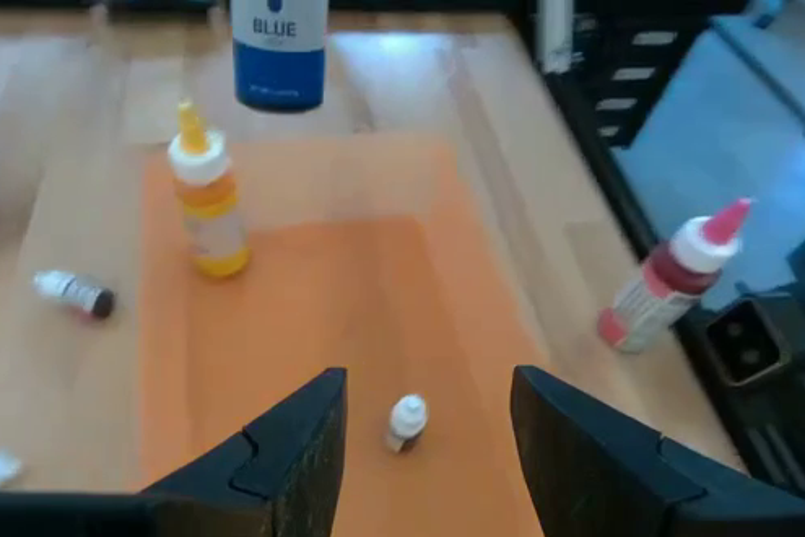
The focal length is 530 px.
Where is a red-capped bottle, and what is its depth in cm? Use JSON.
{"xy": [685, 261], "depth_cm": 27.5}
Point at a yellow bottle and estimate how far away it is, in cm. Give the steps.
Position in the image: (205, 184)
Edges: (177, 196), (235, 181)
Size in pixels = √((235 - 177)² + (196 - 181)²) = 60 px
Real size ≈ 3.2 cm
Depth = focal length × real size / size in pixels = 530 × 3.2 / 60 = 28.3 cm
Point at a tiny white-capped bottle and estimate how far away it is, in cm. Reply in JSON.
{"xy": [407, 420], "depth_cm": 25.9}
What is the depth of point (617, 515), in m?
0.065
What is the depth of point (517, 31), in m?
0.548
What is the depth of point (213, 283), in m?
0.339
